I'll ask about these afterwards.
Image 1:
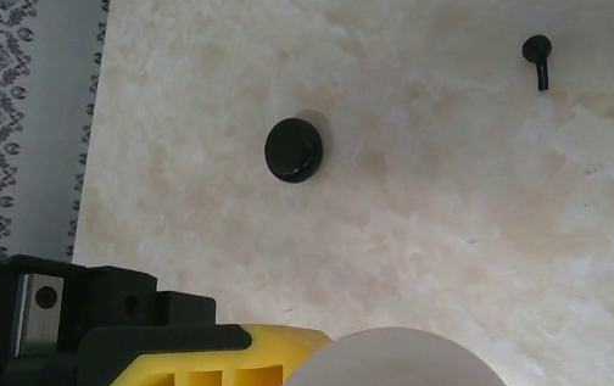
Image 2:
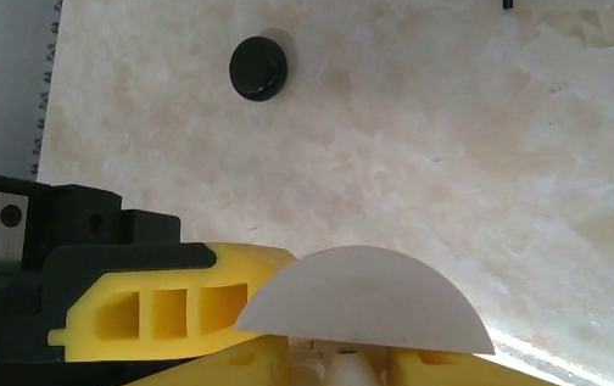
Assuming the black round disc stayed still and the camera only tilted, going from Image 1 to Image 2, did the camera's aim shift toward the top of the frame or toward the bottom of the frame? toward the bottom of the frame
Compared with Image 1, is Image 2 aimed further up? no
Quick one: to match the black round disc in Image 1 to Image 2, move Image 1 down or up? up
